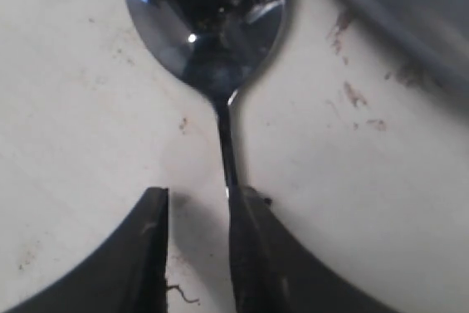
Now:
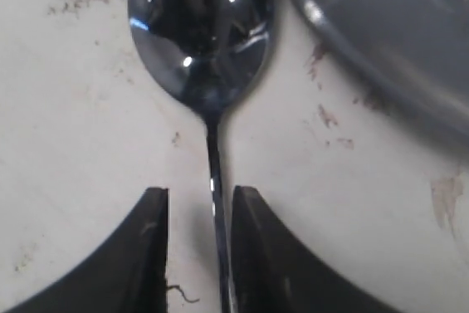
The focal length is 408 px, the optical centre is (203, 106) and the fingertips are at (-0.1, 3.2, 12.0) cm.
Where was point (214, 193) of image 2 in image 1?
[228, 181]
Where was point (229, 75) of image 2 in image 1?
[240, 50]
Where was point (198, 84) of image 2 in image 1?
[205, 62]
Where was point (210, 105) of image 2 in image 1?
[219, 87]
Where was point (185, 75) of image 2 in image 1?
[190, 52]
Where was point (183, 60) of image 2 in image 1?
[187, 35]
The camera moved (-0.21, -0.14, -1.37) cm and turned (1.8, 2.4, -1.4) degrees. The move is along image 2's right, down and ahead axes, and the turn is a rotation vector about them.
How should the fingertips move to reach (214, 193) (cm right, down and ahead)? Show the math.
In image 1: (228, 181)
Lens distortion: small
Corrected for the turn = (228, 181) rotated by (-1.8, -2.4, 1.4) degrees = (209, 195)
Parallax in x = 209 − 214 = -5 px, too small to triangulate
Depth by eye ≈ 13.3 cm
Right of the camera = (x − centre x) × depth ÷ focal length = (214 − 203) × 13.3 ÷ 408 = 0.4 cm
Down from the camera = (y − centre y) × depth ÷ focal length = (193 − 106) × 13.3 ÷ 408 = 2.8 cm
Offset = (right, down, depth) − fingertips = (0.4, 2.8, 13.3) − (-0.1, 3.2, 12.0) = (0.5, -0.4, 1.3) cm
Is that point where the fingertips would close? maybe
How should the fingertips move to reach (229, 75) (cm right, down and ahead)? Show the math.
In image 1: (240, 50)
Lens distortion: small
Corrected for the turn = (240, 50) rotated by (-1.8, -2.4, 1.4) degrees = (224, 64)
Parallax in y = 64 − 75 = -11 px
Pixels from centre = 64 − 106 = -42 px
Depth = (focal length × move down − pixels from centre × move ahead) ÷ parallax = (408 × (-0.14) − (-42) × (-1.37)) ÷ (-11) = (-57.12 − 57.54) ÷ (-11) = -114.66 ÷ (-11) = 10.4 cm
Right of the camera = (x − centre x) × depth ÷ focal length = (229 − 203) × 10.4 ÷ 408 = 0.7 cm
Down from the camera = (y − centre y) × depth ÷ focal length = (75 − 106) × 10.4 ÷ 408 = -0.8 cm
Offset = (right, down, depth) − fingertips = (0.7, -0.8, 10.4) − (-0.1, 3.2, 12.0) = (0.8, -4.0, -1.6) cm
Is that point where the fingertips would close? no
